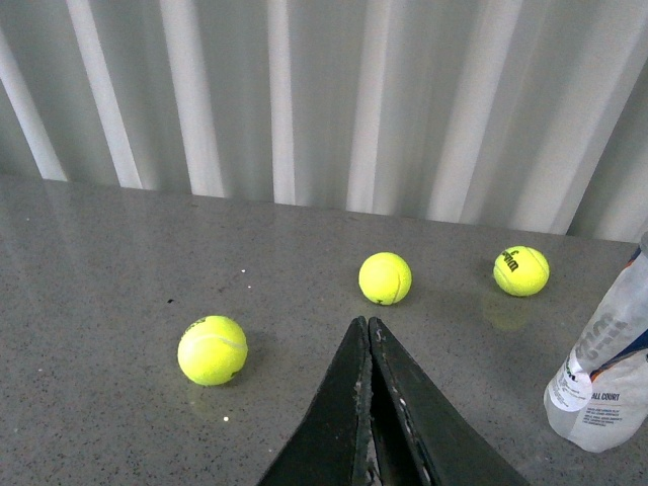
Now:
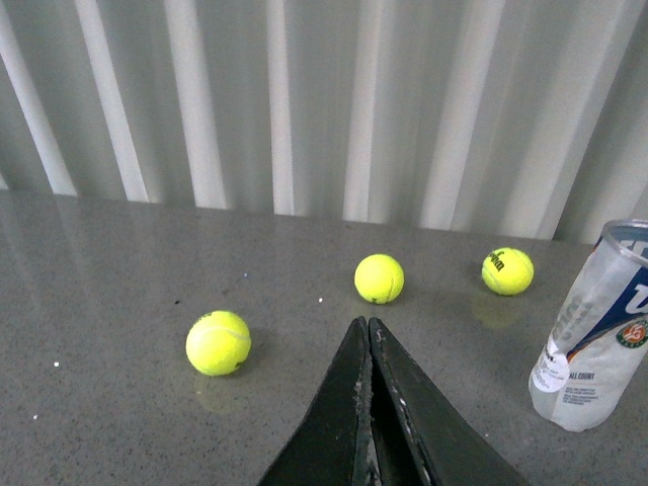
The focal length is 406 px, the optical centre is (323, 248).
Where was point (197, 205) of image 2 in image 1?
[194, 192]
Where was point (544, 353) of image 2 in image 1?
[564, 370]
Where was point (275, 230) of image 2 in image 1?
[275, 221]
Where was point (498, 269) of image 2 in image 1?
[512, 270]
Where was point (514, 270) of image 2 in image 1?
[529, 271]
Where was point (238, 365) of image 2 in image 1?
[233, 374]
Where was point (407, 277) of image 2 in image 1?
[414, 276]
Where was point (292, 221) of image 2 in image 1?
[292, 211]
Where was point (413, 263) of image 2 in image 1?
[420, 259]
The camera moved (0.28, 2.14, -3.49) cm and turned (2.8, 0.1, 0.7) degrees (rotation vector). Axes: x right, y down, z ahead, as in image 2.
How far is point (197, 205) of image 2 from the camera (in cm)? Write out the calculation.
Match in image 1: (194, 192)
Lens distortion: small
Corrected for the turn = (194, 192) rotated by (-2.8, -0.1, -0.7) degrees = (193, 214)
Shift in y = 214 − 205 = 9 px, too small to triangulate
Depth ≈ 81.1 cm
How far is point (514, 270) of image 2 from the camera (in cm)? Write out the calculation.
Match in image 1: (529, 271)
Lens distortion: small
Corrected for the turn = (529, 271) rotated by (-2.8, -0.1, -0.7) degrees = (529, 288)
Shift in y = 288 − 270 = 18 px
Pixels from centre = 288 − 248 = 40 px
Depth = (focal length × move down − pixels from centre × move ahead) / shift = (406 × 2.14 − 40 × (-3.49)) / 18 = (868.84 − (-139.6)) / 18 = 1008.44 / 18 = 56.0 cm
